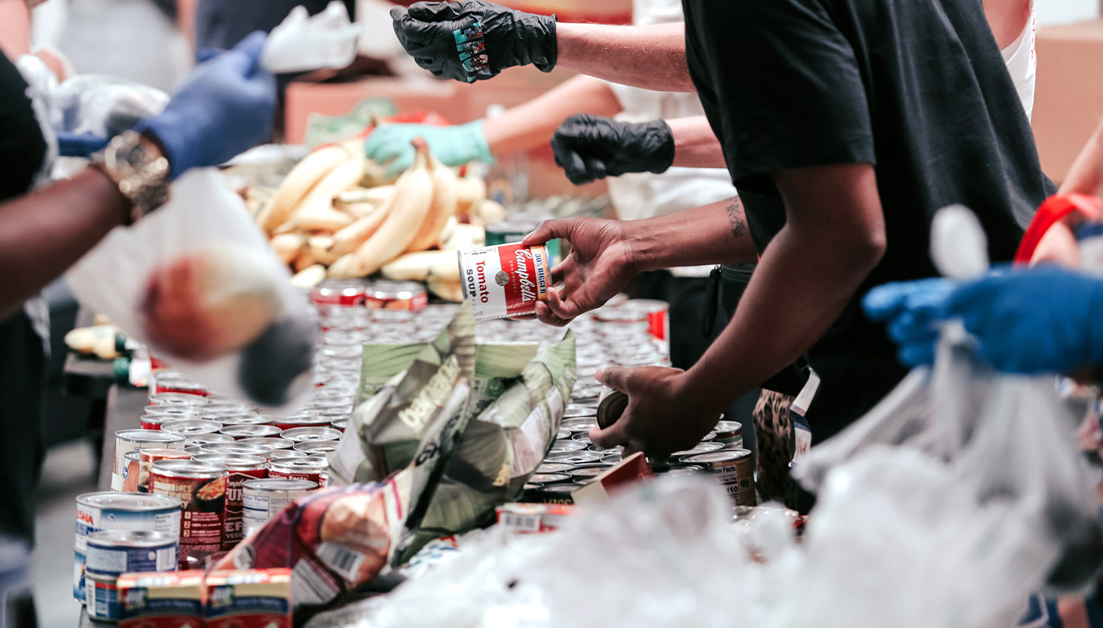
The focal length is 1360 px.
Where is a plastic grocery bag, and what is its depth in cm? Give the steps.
Location: (220, 303)
Opposite edges: (116, 228), (308, 380)
Size in the image = sqrt((308 - 116)**2 + (380 - 228)**2) = 245 px
Actual size ~ 25.3 cm
Depth = focal length * actual size / size in the image = 1360 * 25.3 / 245 = 140.4 cm
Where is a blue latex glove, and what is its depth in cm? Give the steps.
Location: (218, 109)
Opposite edges: (169, 164), (265, 35)
Size in the image = sqrt((265 - 169)**2 + (164 - 35)**2) = 161 px
Actual size ~ 16.1 cm
Depth = focal length * actual size / size in the image = 1360 * 16.1 / 161 = 136.0 cm
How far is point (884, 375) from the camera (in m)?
1.54
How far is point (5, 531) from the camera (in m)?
1.37
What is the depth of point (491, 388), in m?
1.57
